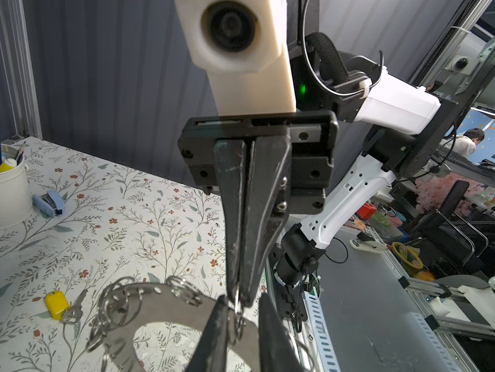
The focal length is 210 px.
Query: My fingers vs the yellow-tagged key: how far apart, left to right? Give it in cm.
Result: 29.4 centimeters to the left
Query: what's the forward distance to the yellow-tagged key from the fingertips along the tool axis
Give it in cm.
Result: 16.1 centimeters
